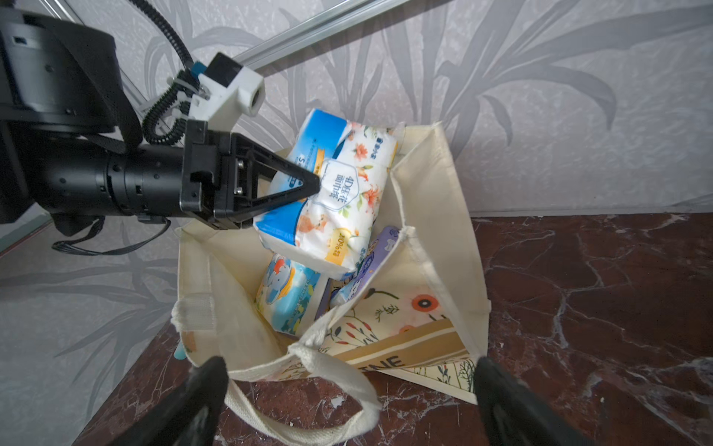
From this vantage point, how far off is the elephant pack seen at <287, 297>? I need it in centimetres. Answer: 32
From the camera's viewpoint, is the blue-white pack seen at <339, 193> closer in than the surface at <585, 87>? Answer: yes
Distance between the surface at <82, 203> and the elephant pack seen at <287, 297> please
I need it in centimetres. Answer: 21
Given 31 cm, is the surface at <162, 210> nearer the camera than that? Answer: yes
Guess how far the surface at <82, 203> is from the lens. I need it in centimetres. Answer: 19
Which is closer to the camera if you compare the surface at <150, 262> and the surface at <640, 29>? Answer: surface at <640, 29>
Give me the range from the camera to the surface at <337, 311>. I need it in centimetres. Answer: 17
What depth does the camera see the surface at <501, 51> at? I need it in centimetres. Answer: 36
